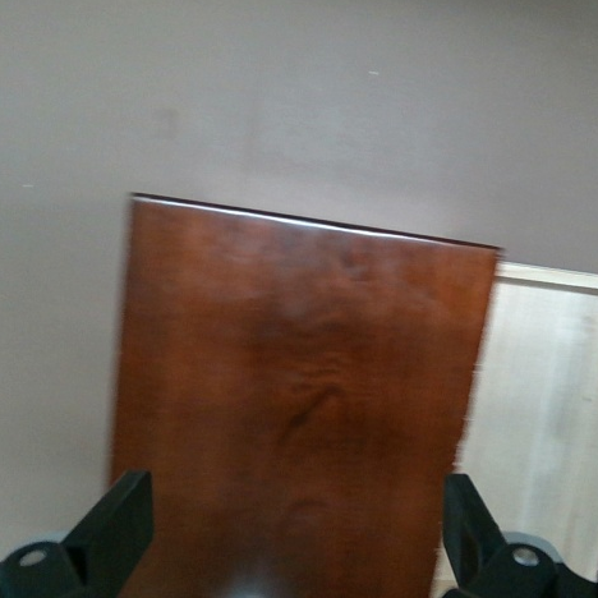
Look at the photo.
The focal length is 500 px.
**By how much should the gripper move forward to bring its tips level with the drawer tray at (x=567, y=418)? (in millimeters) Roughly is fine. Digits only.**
286

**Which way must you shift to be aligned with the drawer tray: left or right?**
right

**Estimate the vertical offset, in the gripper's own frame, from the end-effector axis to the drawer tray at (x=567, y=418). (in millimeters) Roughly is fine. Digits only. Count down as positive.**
76

